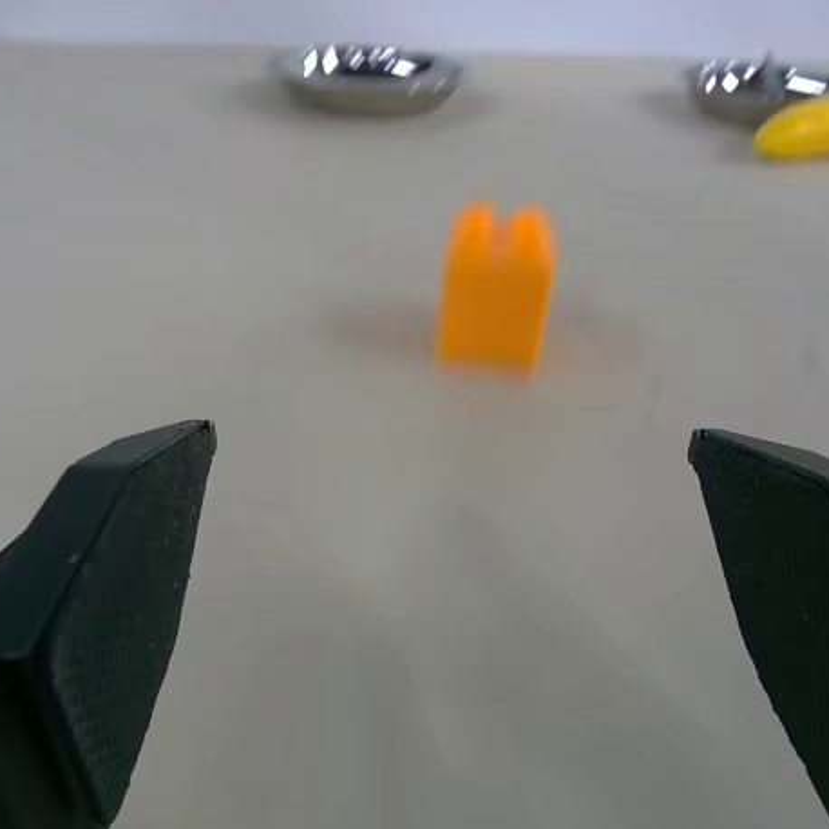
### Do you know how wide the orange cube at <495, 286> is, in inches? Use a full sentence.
Edge to edge, the orange cube at <495, 286> spans 1.3 in.

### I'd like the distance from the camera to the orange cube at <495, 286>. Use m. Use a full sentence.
The distance from the camera to the orange cube at <495, 286> is 0.222 m.

